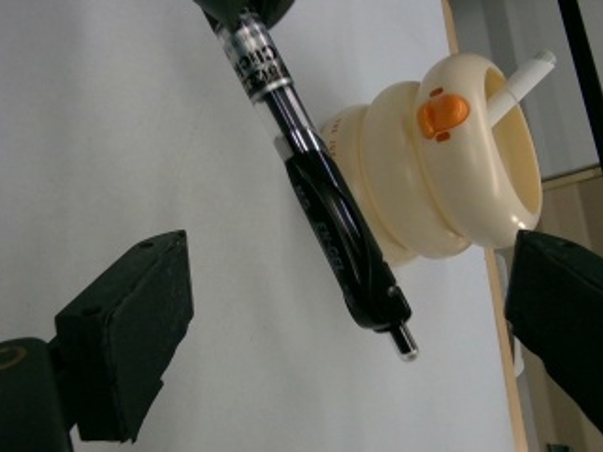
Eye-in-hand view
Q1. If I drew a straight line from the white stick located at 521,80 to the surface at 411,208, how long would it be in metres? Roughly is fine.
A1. 0.09 m

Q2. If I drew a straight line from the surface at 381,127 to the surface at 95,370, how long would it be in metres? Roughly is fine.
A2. 0.17 m

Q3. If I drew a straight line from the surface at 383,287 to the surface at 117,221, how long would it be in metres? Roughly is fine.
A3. 0.10 m

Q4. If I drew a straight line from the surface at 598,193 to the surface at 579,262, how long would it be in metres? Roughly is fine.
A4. 1.47 m

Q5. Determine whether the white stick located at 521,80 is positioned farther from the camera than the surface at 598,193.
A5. no

